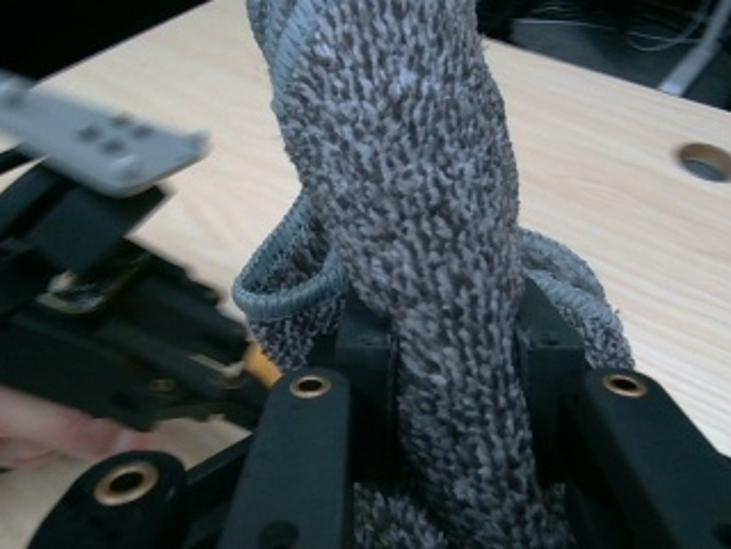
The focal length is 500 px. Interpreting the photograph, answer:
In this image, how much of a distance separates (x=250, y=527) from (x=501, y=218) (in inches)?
2.09

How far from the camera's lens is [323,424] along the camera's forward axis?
0.064 metres

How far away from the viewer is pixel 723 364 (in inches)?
10.46

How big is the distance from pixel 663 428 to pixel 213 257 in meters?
0.306

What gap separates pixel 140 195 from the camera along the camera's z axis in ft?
0.545

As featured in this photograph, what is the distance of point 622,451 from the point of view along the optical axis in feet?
0.184

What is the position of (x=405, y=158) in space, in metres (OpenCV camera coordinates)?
(0.006, -0.017, 0.072)

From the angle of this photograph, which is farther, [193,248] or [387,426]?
[193,248]

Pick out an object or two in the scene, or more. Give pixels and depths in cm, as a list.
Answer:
- grey cloth [426, 172]: 7.2 cm

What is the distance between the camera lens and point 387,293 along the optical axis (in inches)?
3.01

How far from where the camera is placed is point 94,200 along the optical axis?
15.7 cm

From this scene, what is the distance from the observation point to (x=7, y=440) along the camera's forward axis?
7.80 inches

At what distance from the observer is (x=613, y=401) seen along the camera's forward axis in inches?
2.56

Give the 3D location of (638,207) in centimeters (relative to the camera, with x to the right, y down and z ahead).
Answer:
(19.7, -4.9, 34.5)

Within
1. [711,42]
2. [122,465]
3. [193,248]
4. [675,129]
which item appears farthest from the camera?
[711,42]

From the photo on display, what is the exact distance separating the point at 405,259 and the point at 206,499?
4.3cm

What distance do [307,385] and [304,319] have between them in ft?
0.080

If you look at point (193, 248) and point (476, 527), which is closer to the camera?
point (476, 527)
